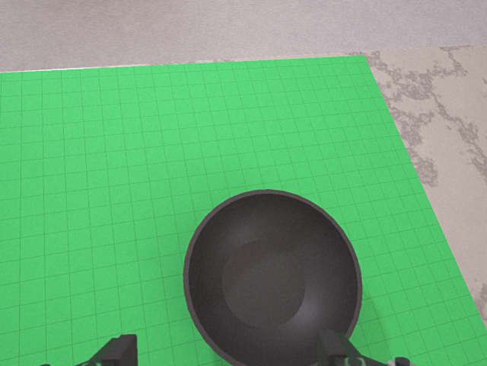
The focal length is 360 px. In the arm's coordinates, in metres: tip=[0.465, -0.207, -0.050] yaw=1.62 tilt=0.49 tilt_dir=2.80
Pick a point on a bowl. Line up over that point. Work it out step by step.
Bowl: at (270, 279)
Where the gripper would land: (214, 350)
Offset right in the image ≈ 0.040 m
Offset up in the image ≈ 0.041 m
Image right, in the arm's axes = (cos(yaw), sin(yaw)) = (cos(1.62), sin(1.62)) = (-0.049, 0.999)
Image up, in the arm's axes = (-sin(yaw), cos(yaw)) = (-0.999, -0.049)
Move = offset right × image right + offset up × image up = 0.040 × (-0.049, 0.999) + 0.041 × (-0.999, -0.049) = (-0.043, 0.038) m
New position = tip + move = (0.465, -0.207) + (-0.043, 0.038) = (0.422, -0.169) m
Length of the move = √((-0.043)² + 0.038²) = 0.057 m
Lined up before moving (within 0.02 m)? 0.057 ≥ 0.02, so no
